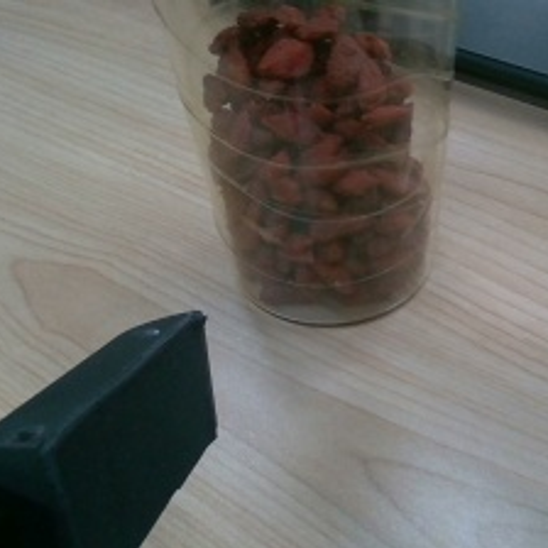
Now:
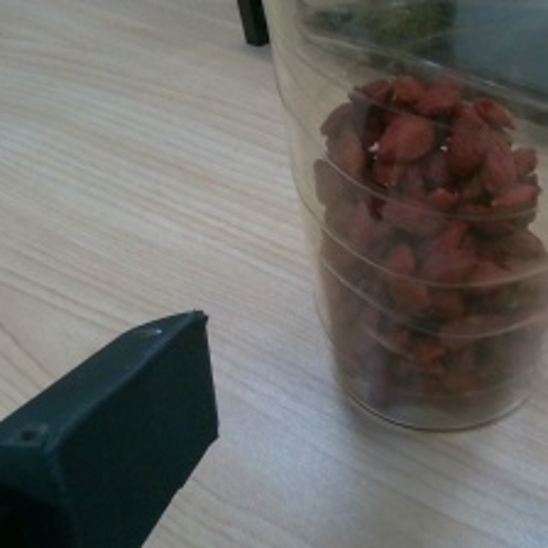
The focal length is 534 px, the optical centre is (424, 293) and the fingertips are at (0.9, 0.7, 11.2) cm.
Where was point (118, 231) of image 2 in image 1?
[49, 161]
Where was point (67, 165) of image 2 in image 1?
[5, 105]
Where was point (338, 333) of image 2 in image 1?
[233, 237]
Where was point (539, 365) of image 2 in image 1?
[420, 275]
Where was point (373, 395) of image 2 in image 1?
[265, 293]
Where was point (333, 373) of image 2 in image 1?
[236, 280]
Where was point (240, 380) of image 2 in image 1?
[152, 285]
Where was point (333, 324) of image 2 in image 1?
[228, 226]
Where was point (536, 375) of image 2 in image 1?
[417, 284]
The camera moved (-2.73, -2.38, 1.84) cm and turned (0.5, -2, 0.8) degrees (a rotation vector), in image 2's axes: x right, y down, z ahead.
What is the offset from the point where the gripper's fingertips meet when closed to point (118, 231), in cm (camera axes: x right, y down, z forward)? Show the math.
In image 1: (49, 161)
Lens distortion: small
With the camera's turn undone = (49, 161) rotated by (-0.5, 2, -0.8) degrees = (75, 174)
Disparity in y = 174 − 231 = -57 px
Pixels from centre = 174 − 293 = -119 px
Depth = (focal length × move down − pixels from centre × move ahead) ÷ disparity = (534 × (-2.38) − (-119) × 1.84) ÷ (-57) = (-1270.92 − (-218.96)) ÷ (-57) = -1051.96 ÷ (-57) = 18.5 cm
Right of the camera = (x − centre x) × depth ÷ focal length = (118 − 424) × 18.5 ÷ 534 = -10.6 cm
Down from the camera = (y − centre y) × depth ÷ focal length = (231 − 293) × 18.5 ÷ 534 = -2.1 cm
From the fingertips = (right, down, depth) − fingertips = (-10.6, -2.1, 18.5) − (0.9, 0.7, 11.2) = (-11.5, -2.8, 7.3) cm
Is that point where the fingertips would close? no
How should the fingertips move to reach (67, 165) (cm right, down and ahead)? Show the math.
In image 1: (5, 105)
Lens distortion: small
With the camera's turn undone = (5, 105) rotated by (-0.5, 2, -0.8) degrees = (33, 121)
Disparity in y = 121 − 165 = -44 px
Pixels from centre = 121 − 293 = -172 px
Depth = (focal length × move down − pixels from centre × move ahead) ÷ disparity = (534 × (-2.38) − (-172) × 1.84) ÷ (-44) = (-1270.92 − (-316.48)) ÷ (-44) = -954.44 ÷ (-44) = 21.7 cm
Right of the camera ≈ -14.7 cm
Down from the camera ≈ -5.3 cm
From the fingertips = (right, down, depth) − fingertips = (-14.7, -5.3, 21.7) − (0.9, 0.7, 11.2) = (-15.6, -6.0, 10.5) cm
Is that point where the fingertips would close? no
